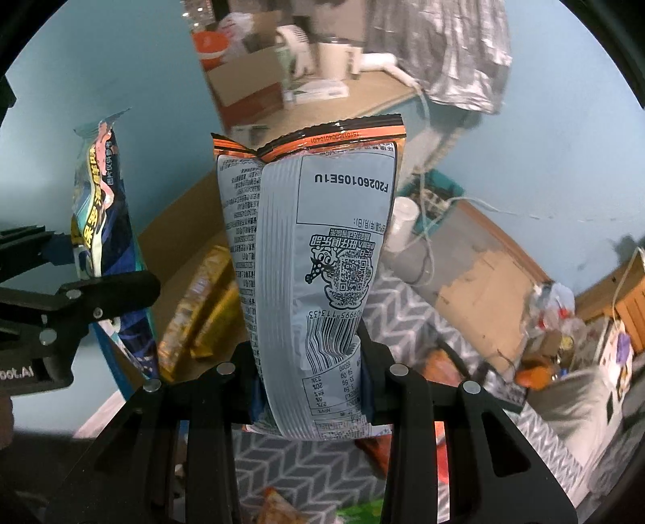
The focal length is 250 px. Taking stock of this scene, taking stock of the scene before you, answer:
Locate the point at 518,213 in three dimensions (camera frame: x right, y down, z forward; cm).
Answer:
(102.5, -23.4, 90.7)

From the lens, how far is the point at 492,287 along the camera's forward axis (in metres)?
0.997

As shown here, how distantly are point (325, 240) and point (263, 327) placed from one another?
0.107 ft

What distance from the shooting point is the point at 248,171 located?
80mm

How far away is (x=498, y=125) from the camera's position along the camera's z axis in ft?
2.370

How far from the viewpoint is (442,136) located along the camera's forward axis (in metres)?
0.996

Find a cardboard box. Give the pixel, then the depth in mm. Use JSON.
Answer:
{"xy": [182, 242], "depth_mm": 347}

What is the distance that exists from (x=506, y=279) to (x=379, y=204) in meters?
1.355

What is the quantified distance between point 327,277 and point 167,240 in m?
0.331

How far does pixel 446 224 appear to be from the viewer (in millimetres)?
1172

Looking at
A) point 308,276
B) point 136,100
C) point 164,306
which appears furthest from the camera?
point 164,306

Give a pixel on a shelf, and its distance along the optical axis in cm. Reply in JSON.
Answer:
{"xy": [347, 105], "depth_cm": 50.3}

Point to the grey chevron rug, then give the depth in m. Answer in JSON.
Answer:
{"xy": [407, 319], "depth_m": 0.310}

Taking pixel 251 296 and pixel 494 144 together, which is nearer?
pixel 251 296

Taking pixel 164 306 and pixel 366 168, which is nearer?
pixel 366 168

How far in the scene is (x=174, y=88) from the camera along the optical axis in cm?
23.5

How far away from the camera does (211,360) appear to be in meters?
0.292

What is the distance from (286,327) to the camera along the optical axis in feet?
0.238

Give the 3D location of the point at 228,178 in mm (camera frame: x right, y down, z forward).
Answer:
(-31, -30, 85)

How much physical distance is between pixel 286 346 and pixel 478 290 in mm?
1237
